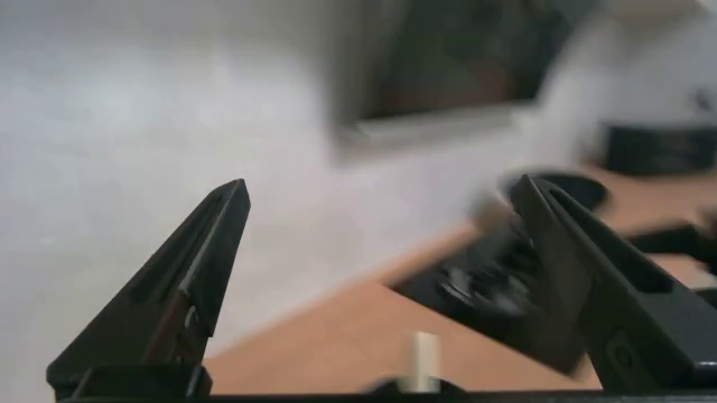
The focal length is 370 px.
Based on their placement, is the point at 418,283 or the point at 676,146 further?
the point at 676,146

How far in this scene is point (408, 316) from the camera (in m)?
0.779

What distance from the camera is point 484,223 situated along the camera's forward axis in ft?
3.778

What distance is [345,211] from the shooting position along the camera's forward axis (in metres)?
0.856

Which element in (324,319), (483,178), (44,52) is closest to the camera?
(44,52)

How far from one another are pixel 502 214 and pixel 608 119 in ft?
3.011

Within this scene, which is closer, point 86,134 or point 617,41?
point 86,134

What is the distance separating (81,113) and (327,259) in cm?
53.7

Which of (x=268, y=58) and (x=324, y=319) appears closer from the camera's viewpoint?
(x=268, y=58)

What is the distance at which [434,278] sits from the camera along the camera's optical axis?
88.5 cm

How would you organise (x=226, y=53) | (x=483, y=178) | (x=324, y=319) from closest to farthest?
(x=226, y=53) → (x=324, y=319) → (x=483, y=178)

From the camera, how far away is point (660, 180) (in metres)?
1.429

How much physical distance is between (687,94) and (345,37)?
1.555 metres

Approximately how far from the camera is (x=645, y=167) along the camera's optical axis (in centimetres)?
143.1

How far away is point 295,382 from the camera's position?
0.611 meters

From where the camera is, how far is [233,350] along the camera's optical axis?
0.687 meters

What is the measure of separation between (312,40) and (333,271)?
1.650 feet

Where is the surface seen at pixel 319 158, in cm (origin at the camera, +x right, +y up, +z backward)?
(-8.0, 9.9, -76.3)

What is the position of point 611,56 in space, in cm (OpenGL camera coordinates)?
(103.3, 61.1, -147.3)

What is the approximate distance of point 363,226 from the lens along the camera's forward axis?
2.944 feet

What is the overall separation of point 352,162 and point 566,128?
1.089 meters

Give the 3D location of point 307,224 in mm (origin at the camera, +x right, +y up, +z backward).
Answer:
(-109, -40, -788)

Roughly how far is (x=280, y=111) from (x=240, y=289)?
0.345 metres
